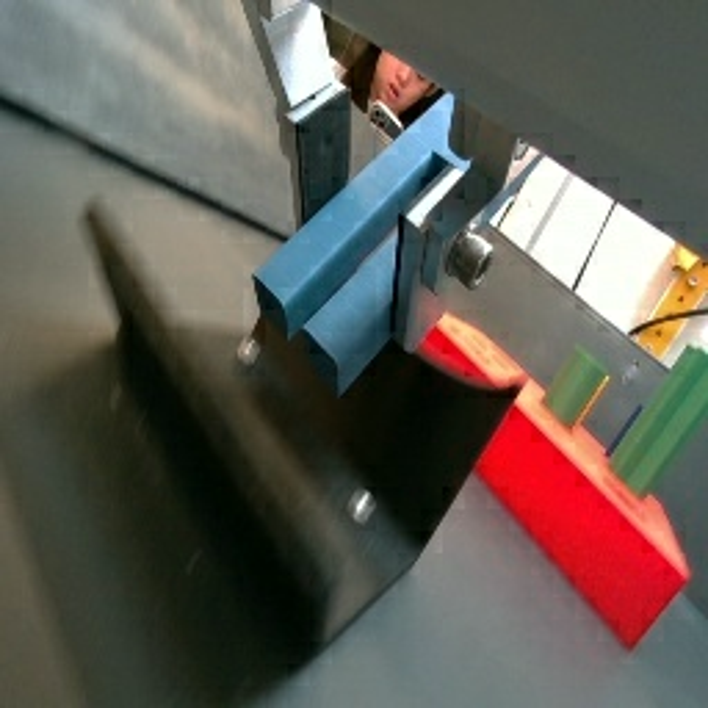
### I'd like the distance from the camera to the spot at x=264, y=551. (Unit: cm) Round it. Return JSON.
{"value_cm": 12}

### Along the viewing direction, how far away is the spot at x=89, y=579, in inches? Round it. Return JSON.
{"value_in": 4}

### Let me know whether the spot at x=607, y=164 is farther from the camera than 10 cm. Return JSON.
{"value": false}

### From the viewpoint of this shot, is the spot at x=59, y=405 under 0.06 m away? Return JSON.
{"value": false}

